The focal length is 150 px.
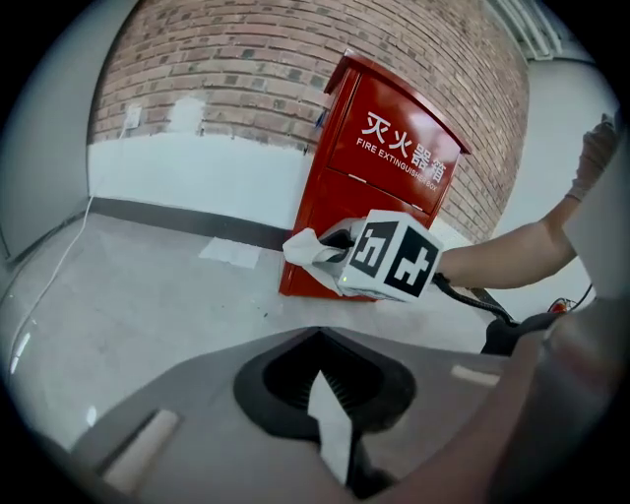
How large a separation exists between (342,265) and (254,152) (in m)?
0.47

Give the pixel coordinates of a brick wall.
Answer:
[246, 70]

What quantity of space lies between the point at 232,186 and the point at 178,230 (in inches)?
10.91

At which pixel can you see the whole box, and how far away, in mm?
(385,187), 262 mm

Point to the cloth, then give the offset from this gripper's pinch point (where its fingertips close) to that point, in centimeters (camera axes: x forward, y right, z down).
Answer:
(307,246), offset (14.8, -2.4, -6.7)

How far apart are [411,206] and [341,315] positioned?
12.59 inches

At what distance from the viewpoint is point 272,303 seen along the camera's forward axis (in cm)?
34.0

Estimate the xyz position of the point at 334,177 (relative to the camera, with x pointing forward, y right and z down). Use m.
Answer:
(0.240, 0.030, -0.133)

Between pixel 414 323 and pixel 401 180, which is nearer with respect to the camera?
pixel 401 180

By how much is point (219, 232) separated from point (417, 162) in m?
0.61

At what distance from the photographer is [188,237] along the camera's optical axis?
430mm

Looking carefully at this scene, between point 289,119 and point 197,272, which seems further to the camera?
point 289,119

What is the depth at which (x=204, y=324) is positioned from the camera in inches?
9.30

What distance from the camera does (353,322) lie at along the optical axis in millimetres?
366

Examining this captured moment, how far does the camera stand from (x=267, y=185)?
45.2 centimetres

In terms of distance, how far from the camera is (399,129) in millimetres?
203

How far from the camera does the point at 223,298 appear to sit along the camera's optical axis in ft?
0.99

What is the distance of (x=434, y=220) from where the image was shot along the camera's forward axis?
649 millimetres

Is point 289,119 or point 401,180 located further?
point 289,119

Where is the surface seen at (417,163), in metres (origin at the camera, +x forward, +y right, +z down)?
(0.241, 0.205, -0.184)
